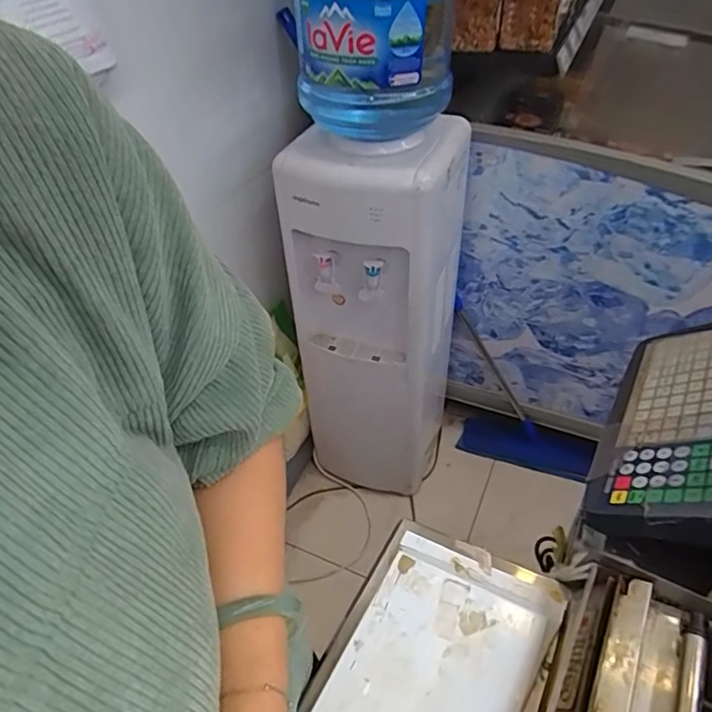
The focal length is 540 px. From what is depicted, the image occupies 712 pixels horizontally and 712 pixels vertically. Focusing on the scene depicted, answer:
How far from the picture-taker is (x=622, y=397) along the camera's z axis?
0.63m

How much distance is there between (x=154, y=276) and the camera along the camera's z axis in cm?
24.6

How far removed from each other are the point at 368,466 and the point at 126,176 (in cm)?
128.9

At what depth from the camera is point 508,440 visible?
1568 millimetres

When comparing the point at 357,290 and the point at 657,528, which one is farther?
the point at 357,290

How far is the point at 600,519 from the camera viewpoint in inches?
19.82

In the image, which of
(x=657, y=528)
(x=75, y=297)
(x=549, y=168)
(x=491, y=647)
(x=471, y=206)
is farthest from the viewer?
(x=471, y=206)

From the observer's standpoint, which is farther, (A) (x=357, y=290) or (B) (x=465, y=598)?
(A) (x=357, y=290)

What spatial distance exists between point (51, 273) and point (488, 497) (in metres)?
1.48

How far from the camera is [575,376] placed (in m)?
1.36

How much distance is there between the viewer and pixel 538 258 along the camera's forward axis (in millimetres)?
1221

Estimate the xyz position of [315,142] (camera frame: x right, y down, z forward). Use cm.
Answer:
(-8.2, -43.4, 109.4)

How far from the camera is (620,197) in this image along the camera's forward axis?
3.408ft

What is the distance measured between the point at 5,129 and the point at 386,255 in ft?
2.79

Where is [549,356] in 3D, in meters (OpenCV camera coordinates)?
(0.492, 0.001, 1.370)

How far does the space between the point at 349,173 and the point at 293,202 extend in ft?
0.44

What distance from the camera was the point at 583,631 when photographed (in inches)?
15.10

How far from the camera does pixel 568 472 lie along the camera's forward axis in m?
1.47

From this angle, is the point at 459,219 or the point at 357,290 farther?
the point at 459,219

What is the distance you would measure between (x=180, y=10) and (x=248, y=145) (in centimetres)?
41.1

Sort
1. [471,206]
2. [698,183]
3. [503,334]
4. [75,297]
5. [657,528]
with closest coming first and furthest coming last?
[75,297] < [657,528] < [698,183] < [471,206] < [503,334]

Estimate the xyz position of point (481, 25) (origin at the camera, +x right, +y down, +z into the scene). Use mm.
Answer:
(333, -876, 1426)

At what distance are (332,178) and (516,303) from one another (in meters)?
0.60
